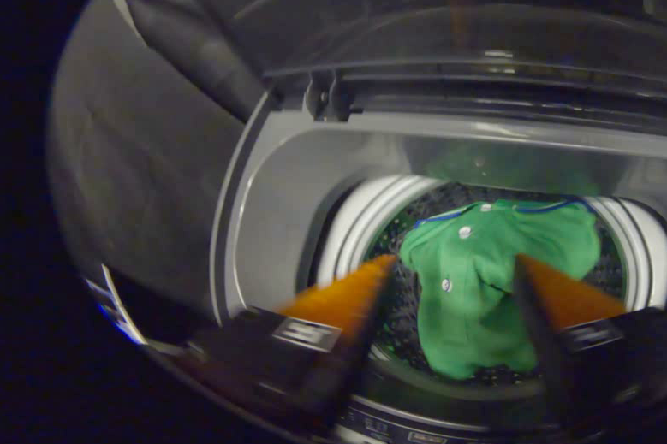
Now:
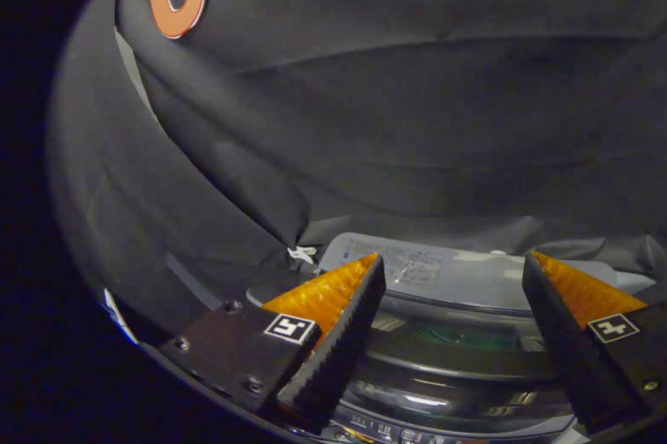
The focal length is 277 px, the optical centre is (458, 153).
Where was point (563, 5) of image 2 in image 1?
out of view
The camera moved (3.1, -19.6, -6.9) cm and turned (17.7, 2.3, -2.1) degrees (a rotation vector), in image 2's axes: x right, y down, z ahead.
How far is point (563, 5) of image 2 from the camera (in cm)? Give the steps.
Same point in image 1: out of view, so can't triangulate
Estimated depth ≈ 28.1 cm
